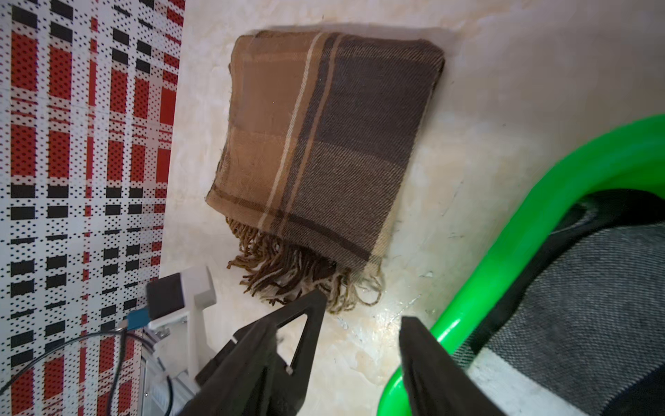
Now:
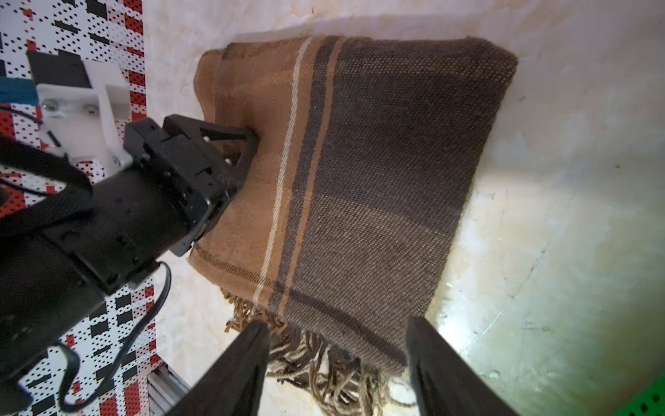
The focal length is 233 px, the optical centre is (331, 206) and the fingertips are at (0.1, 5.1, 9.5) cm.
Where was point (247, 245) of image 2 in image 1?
[257, 183]
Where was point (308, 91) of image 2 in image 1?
[316, 67]
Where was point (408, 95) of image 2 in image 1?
[381, 72]
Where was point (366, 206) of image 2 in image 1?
[350, 149]
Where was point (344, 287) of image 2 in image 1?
[329, 210]
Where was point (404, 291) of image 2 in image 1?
[371, 207]
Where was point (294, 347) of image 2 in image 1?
[285, 270]
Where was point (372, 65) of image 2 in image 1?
[359, 51]
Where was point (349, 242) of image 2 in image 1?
[336, 176]
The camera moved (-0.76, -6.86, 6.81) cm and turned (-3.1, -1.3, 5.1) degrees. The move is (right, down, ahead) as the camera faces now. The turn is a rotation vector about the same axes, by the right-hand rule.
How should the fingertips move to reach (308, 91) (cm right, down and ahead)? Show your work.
Same point in image 1: (316, 67)
Lens distortion: small, but non-square pixels can throw off triangulation
Depth: about 18.2 cm
Right of the camera: about -1.8 cm
Down from the camera: about -8.3 cm
From the fingertips = (right, down, depth) - fingertips = (-1.8, -8.3, 18.2) - (0.1, 5.1, 9.5) = (-1.9, -13.4, 8.7) cm
Is that point where the fingertips would close? no
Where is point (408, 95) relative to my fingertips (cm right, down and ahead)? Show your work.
Same point in image 1: (381, 72)
Lens distortion: small, but non-square pixels can throw off triangulation
Depth: about 14.8 cm
Right of the camera: about 4.8 cm
Down from the camera: about -6.6 cm
From the fingertips = (right, down, depth) - fingertips = (4.8, -6.6, 14.8) - (0.1, 5.1, 9.5) = (4.7, -11.7, 5.3) cm
Is that point where the fingertips would close? no
